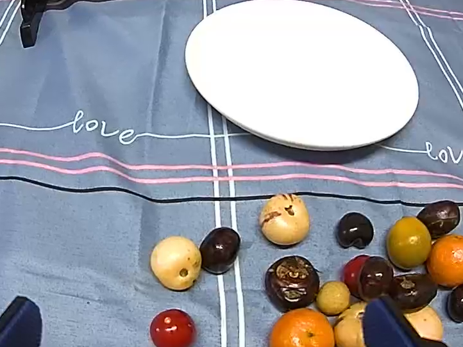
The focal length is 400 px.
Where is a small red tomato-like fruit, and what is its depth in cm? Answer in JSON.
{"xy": [174, 330], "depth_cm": 24.8}
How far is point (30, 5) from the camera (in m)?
0.467
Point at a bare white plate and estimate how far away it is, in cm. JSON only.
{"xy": [305, 75], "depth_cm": 41.9}
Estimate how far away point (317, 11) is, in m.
0.459
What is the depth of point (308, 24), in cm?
45.9
